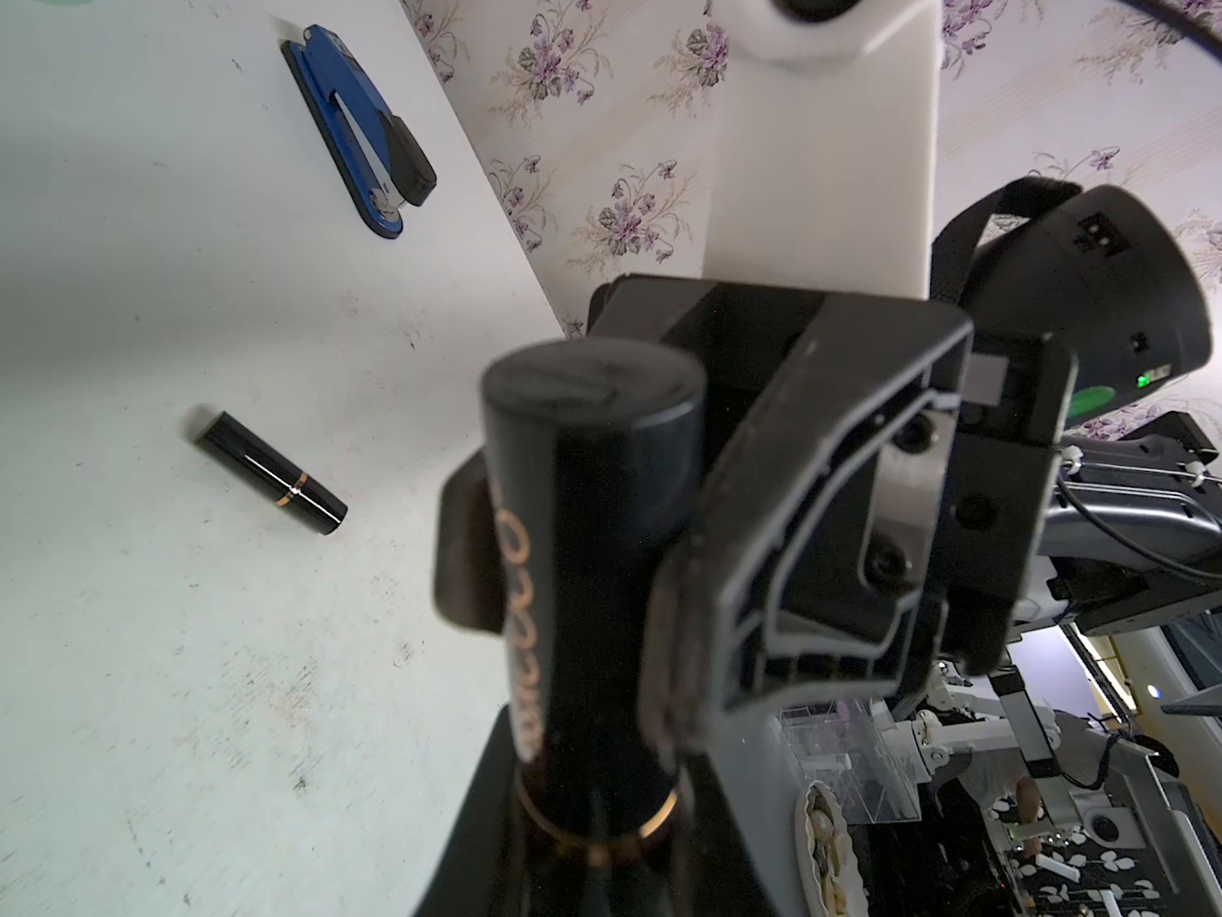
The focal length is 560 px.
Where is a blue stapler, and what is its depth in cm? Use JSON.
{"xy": [380, 161], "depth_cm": 44.4}
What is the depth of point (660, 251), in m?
0.733
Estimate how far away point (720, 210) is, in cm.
11.9
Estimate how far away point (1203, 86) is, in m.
0.540
